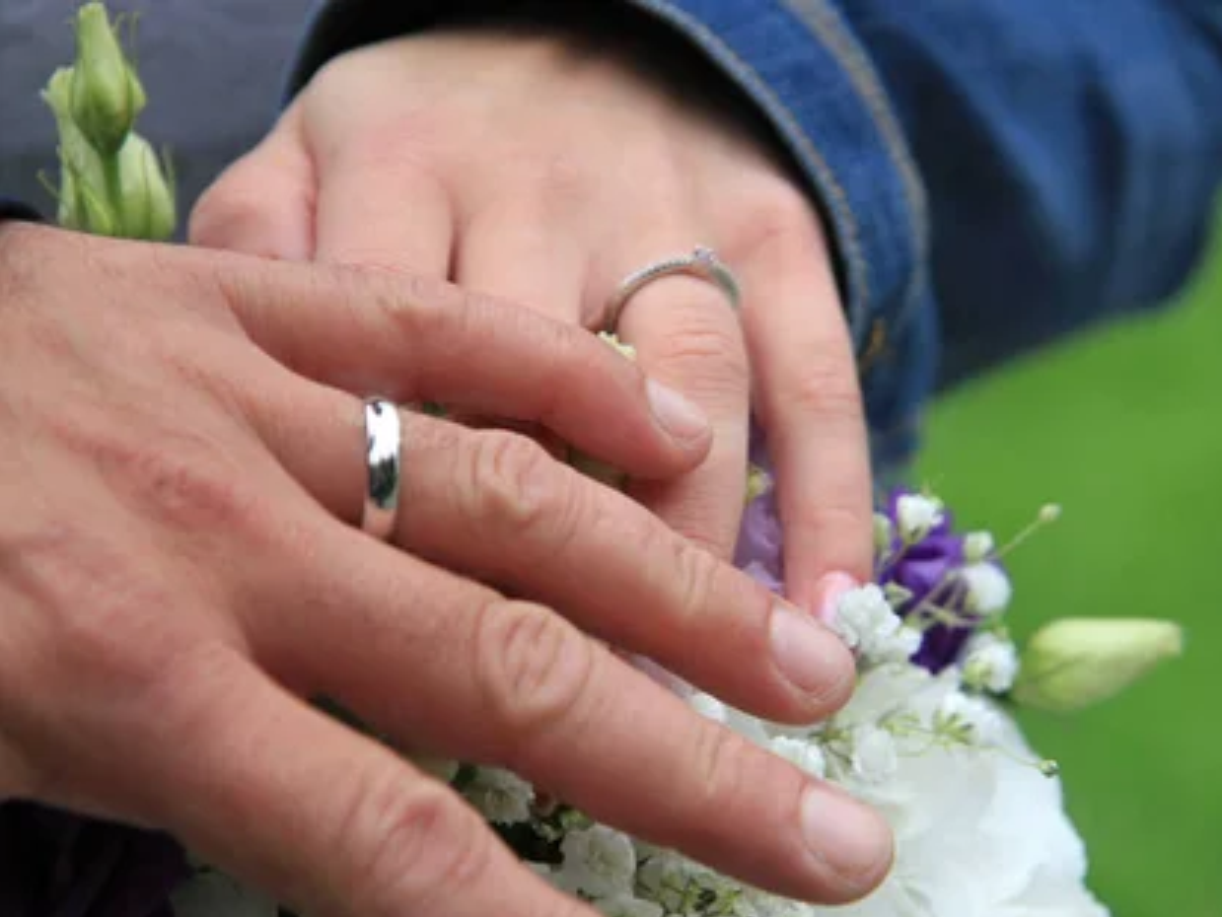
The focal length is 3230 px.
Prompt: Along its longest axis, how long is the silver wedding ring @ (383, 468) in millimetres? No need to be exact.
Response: 20

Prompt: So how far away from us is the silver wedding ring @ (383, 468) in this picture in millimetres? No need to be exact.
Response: 463

